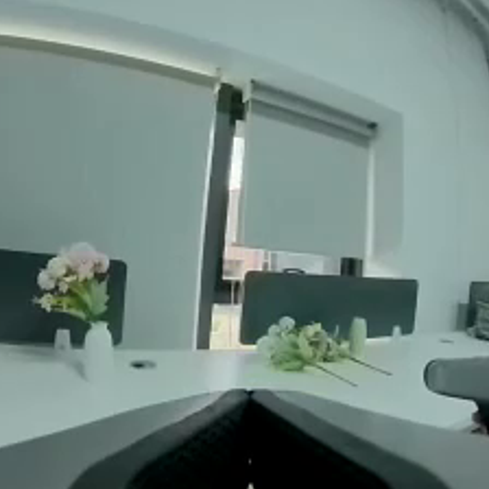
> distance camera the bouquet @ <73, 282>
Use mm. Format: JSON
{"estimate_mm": 609}
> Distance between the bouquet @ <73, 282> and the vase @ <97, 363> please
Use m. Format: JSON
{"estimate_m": 0.179}
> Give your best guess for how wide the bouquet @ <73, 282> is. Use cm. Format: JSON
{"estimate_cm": 13.8}
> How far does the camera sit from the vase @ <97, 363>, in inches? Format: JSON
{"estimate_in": 24.8}
